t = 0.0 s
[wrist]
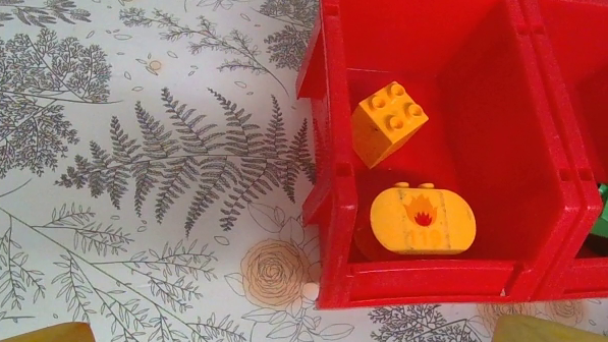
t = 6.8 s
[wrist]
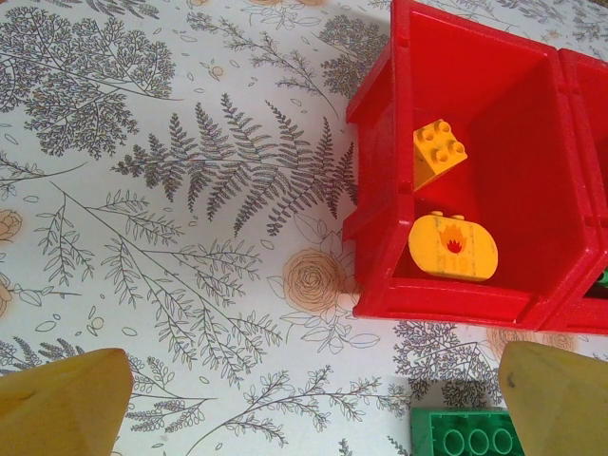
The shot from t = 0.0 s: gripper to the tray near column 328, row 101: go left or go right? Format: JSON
{"answer": "right"}

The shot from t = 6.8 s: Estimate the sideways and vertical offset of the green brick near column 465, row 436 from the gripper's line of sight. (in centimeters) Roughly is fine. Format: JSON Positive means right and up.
{"right_cm": 9, "up_cm": -12}

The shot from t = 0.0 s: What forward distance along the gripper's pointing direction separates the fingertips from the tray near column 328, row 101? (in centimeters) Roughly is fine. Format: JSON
{"answer_cm": 12}

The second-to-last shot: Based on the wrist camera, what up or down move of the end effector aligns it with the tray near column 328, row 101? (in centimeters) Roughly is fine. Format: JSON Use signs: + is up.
{"up_cm": 3}

